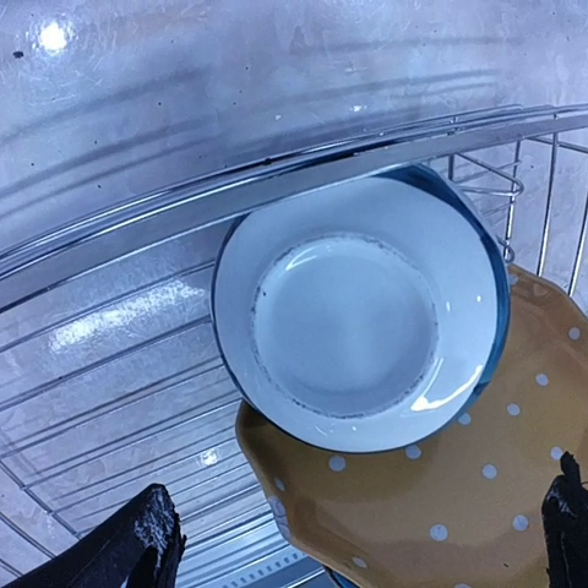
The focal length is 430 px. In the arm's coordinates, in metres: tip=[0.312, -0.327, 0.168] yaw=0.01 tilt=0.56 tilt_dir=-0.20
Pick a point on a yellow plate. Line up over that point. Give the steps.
Yellow plate: at (440, 511)
Going straight down, the gripper lands at: (271, 386)
Error right in the image ≈ 0.048 m
Error up in the image ≈ -0.071 m
Image right, in the arm's axes = (cos(yaw), sin(yaw)) = (cos(0.01), sin(0.01)) = (1.000, 0.010)
Image up, in the arm's axes = (-sin(yaw), cos(yaw)) = (-0.010, 1.000)
Move = error right * image right + error up * image up = 0.048 * (1.000, 0.010) + (-0.071) * (-0.010, 1.000) = (0.049, -0.071) m
New position = tip + move = (0.312, -0.327) + (0.049, -0.071) = (0.361, -0.398) m
Distance to move = sqrt(0.049^2 + (-0.071)^2) = 0.086 m
Already lined up (within 0.02 m)? 0.086 >= 0.02, so no
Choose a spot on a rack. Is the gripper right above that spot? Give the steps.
Rack: at (99, 395)
Going straight down, the gripper lands at: (271, 386)
Error right in the image ≈ -0.074 m
Error up in the image ≈ -0.067 m
Image right, in the arm's axes = (cos(yaw), sin(yaw)) = (cos(0.01), sin(0.01)) = (1.000, 0.010)
Image up, in the arm's axes = (-sin(yaw), cos(yaw)) = (-0.010, 1.000)
Move = error right * image right + error up * image up = -0.074 * (1.000, 0.010) + (-0.067) * (-0.010, 1.000) = (-0.073, -0.068) m
New position = tip + move = (0.312, -0.327) + (-0.073, -0.068) = (0.239, -0.395) m
Distance to move = sqrt((-0.073)^2 + (-0.068)^2) = 0.100 m
Lined up (within 0.02 m)? 0.100 >= 0.02, so no
